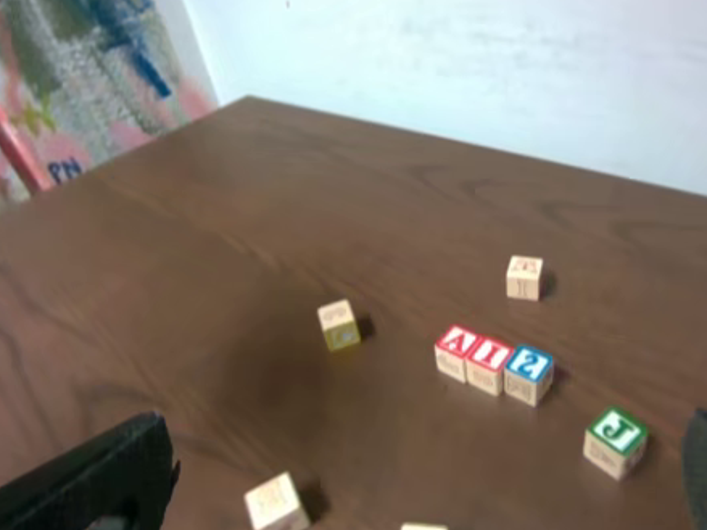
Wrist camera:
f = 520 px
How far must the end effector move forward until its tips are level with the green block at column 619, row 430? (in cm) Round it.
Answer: 20cm
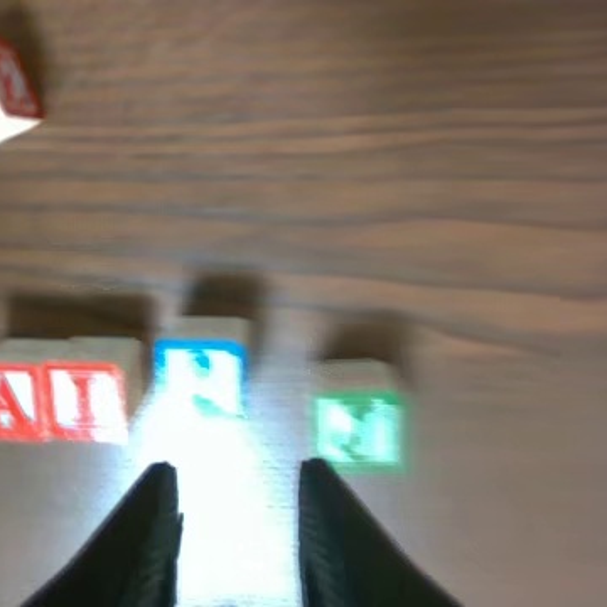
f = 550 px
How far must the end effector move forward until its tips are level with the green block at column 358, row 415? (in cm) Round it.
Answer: 8cm
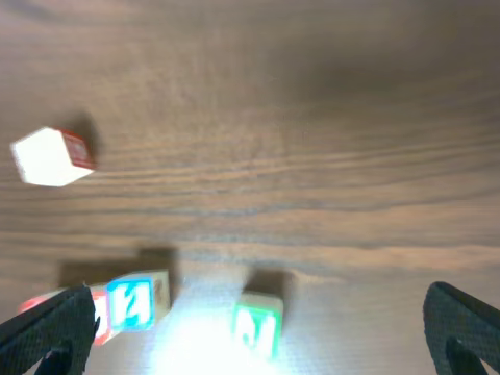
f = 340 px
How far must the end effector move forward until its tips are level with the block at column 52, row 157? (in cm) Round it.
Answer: 14cm
